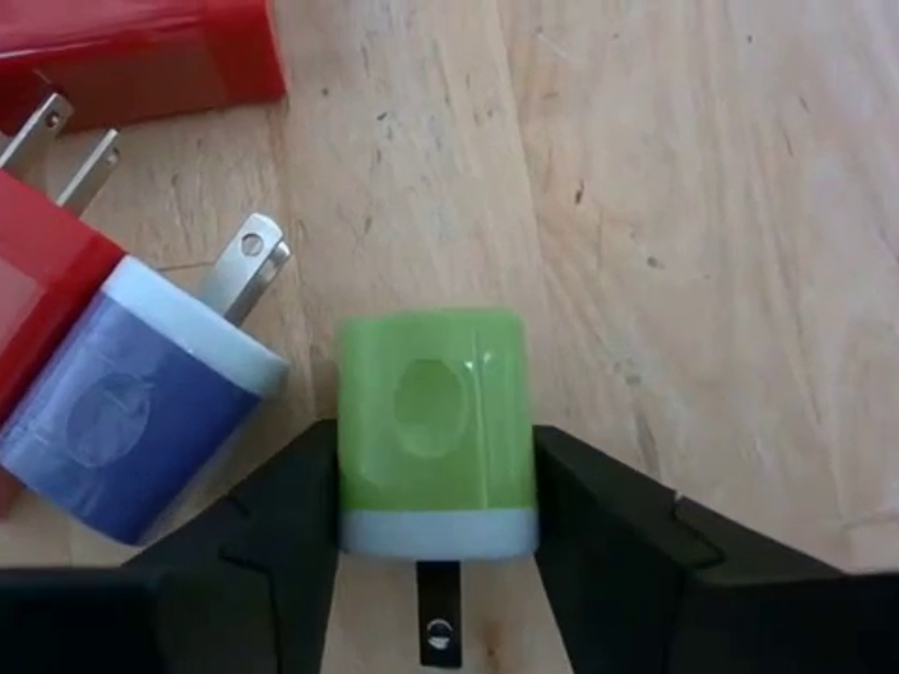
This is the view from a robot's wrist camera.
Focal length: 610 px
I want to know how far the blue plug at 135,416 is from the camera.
approximately 8.3 cm
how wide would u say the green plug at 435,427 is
approximately 2.8 cm
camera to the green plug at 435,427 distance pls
approximately 8.2 cm
